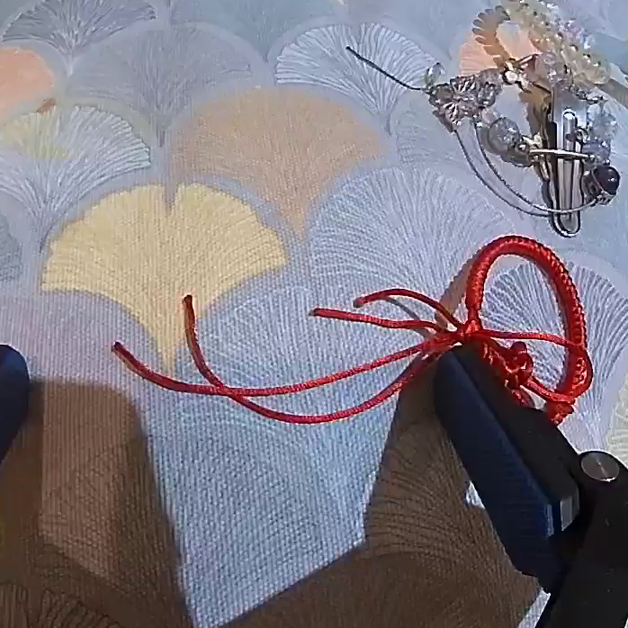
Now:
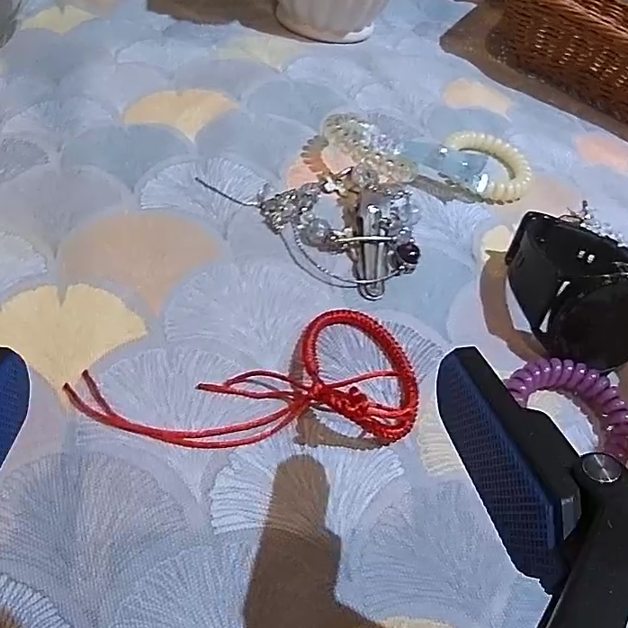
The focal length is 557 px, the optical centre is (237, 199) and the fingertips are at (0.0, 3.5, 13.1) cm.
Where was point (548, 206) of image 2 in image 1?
out of view
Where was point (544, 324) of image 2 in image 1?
out of view
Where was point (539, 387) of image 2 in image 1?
out of view
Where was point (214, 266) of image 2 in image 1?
[374, 170]
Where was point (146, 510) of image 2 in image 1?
[270, 523]
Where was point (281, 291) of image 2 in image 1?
[460, 213]
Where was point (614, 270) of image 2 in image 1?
out of view
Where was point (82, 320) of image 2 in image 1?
[196, 237]
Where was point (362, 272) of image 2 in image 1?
[554, 197]
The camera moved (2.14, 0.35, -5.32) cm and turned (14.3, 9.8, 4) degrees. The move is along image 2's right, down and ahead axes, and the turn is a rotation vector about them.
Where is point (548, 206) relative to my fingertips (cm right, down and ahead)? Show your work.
Match in image 1: out of view, so can't triangulate
Estimated depth ≈ 25.4 cm
Right of the camera ≈ 16.0 cm
Down from the camera ≈ 0.4 cm
From the fingertips = (right, down, depth) - fingertips = (16.0, 0.4, 25.4) - (0.0, 3.5, 13.1) = (16.0, -3.1, 12.3) cm
Is that point where the fingertips would close? no
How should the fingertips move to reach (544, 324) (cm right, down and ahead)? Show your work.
Match in image 1: out of view, so can't triangulate
Estimated depth ≈ 17.6 cm
Right of the camera ≈ 11.2 cm
Down from the camera ≈ 4.5 cm
From the fingertips = (right, down, depth) - fingertips = (11.2, 4.5, 17.6) - (0.0, 3.5, 13.1) = (11.2, 1.0, 4.5) cm
Is that point where the fingertips would close? no
